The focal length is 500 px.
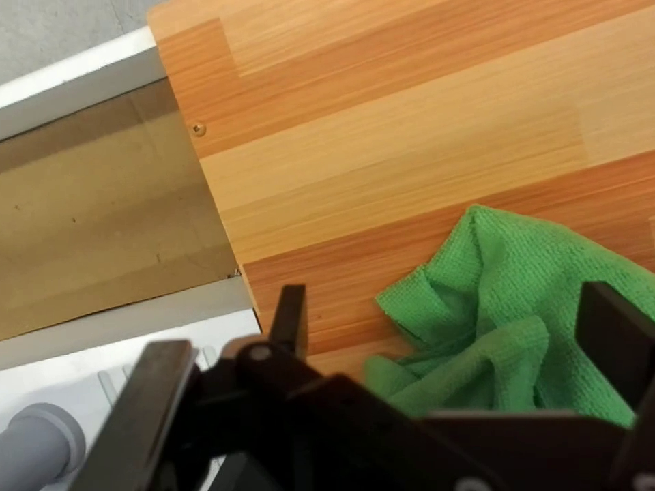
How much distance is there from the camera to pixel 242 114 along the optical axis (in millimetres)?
248

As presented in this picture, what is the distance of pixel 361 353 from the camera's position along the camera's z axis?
0.860 feet

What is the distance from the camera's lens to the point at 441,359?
24.4 cm

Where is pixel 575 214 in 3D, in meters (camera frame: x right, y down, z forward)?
(0.115, -0.014, 0.225)

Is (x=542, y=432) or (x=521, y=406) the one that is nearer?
(x=542, y=432)

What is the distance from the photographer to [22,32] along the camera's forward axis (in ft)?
3.109

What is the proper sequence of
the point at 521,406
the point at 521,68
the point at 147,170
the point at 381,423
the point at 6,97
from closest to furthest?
the point at 381,423, the point at 521,406, the point at 521,68, the point at 6,97, the point at 147,170

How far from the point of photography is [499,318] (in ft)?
0.695

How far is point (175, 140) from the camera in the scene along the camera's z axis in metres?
0.348

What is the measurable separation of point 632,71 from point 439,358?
155 mm

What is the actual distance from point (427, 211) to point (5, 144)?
0.314 metres

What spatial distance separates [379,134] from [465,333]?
10.4 centimetres

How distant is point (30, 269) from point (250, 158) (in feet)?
0.822

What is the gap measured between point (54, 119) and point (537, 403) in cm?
35.2

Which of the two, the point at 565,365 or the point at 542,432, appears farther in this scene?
the point at 565,365

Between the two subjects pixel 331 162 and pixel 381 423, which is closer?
pixel 381 423

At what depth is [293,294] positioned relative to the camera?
14.8cm

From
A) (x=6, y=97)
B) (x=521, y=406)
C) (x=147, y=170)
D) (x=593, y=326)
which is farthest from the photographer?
(x=147, y=170)

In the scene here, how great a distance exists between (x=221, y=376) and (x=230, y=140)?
0.531 ft

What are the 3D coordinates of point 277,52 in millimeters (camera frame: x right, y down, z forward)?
(-23, -91, 238)

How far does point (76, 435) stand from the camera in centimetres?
31.1

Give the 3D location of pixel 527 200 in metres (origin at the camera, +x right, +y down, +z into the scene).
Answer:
(0.093, -0.021, 0.228)

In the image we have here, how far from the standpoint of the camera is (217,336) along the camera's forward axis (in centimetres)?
27.8
